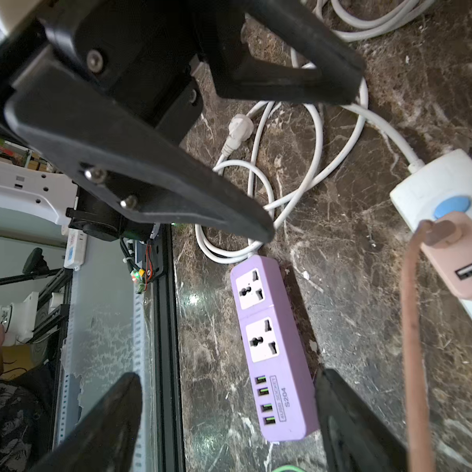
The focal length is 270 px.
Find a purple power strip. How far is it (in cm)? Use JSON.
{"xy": [277, 364], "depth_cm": 24.4}
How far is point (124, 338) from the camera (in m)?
0.508
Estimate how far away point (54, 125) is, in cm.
7.5
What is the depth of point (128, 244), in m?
0.558
